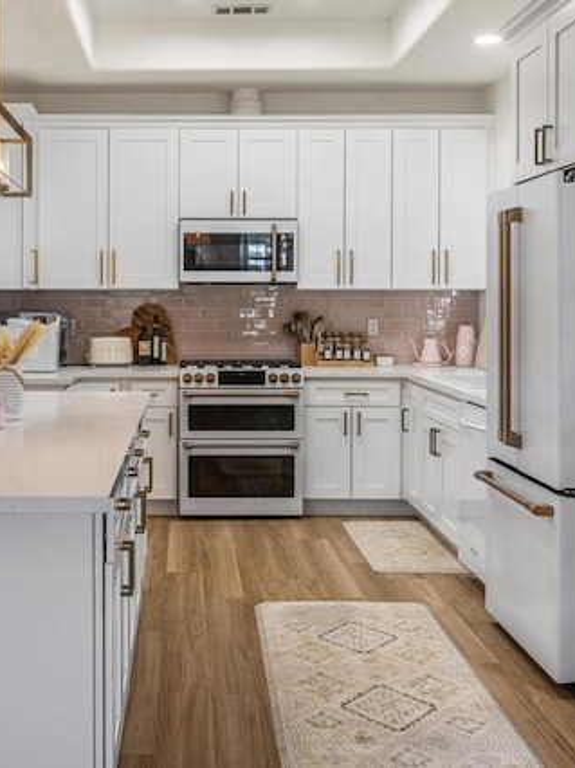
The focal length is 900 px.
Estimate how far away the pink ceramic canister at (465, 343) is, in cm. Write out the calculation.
Edge pixels: (468, 324), (463, 367)
Real size ≈ 28.4 cm
Size in pixels = √((468 − 463)² + (367 − 324)²) = 43 px
Depth = focal length × real size / size in pixels = 900 × 28.4 / 43 = 594.4 cm
